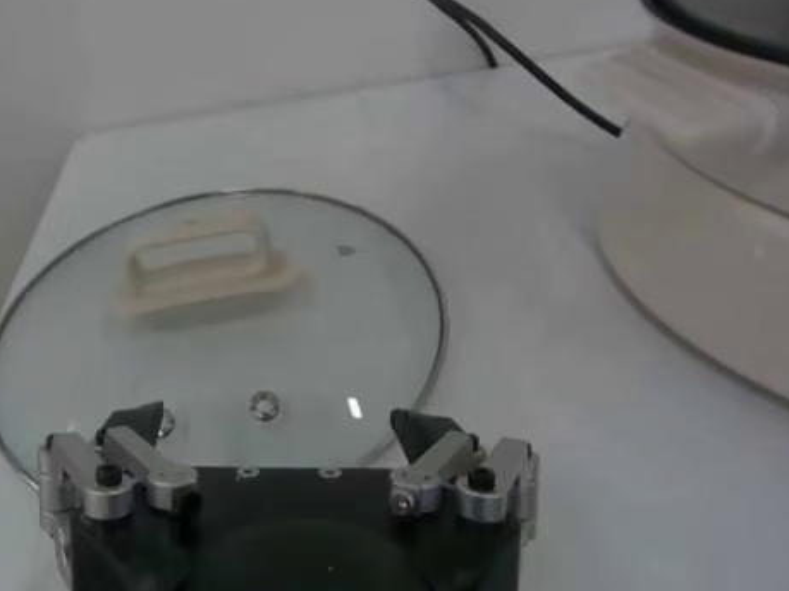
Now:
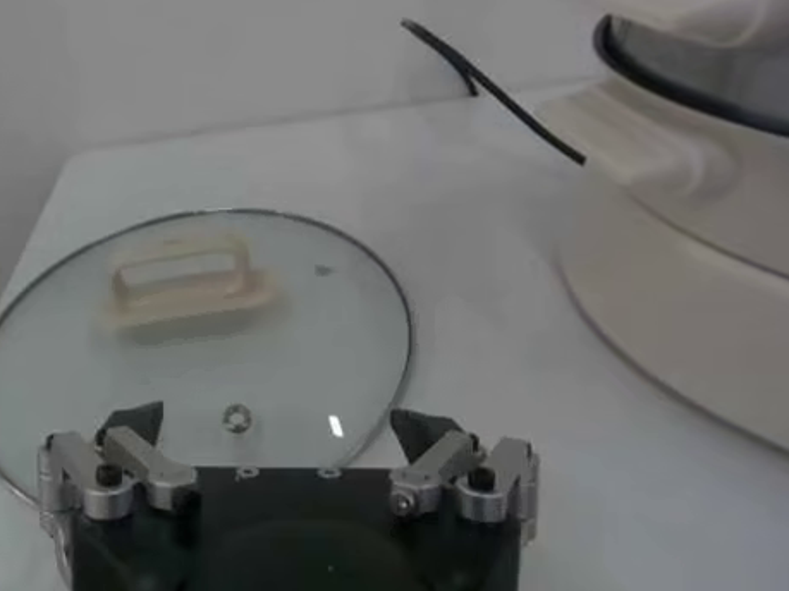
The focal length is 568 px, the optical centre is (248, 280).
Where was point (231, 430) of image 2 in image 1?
[258, 418]
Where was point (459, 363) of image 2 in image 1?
[494, 344]
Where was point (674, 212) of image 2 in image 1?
[734, 176]
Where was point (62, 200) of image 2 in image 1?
[72, 184]
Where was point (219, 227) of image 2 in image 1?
[235, 208]
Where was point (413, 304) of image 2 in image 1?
[442, 284]
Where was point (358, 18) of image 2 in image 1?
out of view
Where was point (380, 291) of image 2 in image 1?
[407, 270]
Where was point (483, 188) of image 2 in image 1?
[510, 161]
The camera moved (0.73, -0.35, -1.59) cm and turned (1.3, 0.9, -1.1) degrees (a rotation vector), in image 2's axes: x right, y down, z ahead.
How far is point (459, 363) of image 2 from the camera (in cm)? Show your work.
Same point in image 1: (494, 344)
Lens distortion: small
Corrected for the turn = (494, 344) rotated by (-1.3, -0.9, 1.1) degrees = (483, 361)
Disparity in x = 483 - 459 = 24 px
Pixels from centre = 483 - 248 = 235 px
Depth = (focal length * move right - pixels from centre * move ahead) / disparity = (568 * 0.73 - 235 * (-1.59)) / 24 = (414.64 - (-373.65)) / 24 = 788.29 / 24 = 32.8 cm
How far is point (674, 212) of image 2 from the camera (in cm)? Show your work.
Same point in image 1: (734, 176)
Lens distortion: small
Corrected for the turn = (734, 176) rotated by (-1.3, -0.9, 1.1) degrees = (719, 200)
Disparity in x = 719 - 674 = 45 px
Pixels from centre = 719 - 248 = 471 px
Depth = (focal length * move right - pixels from centre * move ahead) / disparity = (568 * 0.73 - 471 * (-1.59)) / 45 = (414.64 - (-748.89)) / 45 = 1163.53 / 45 = 25.9 cm
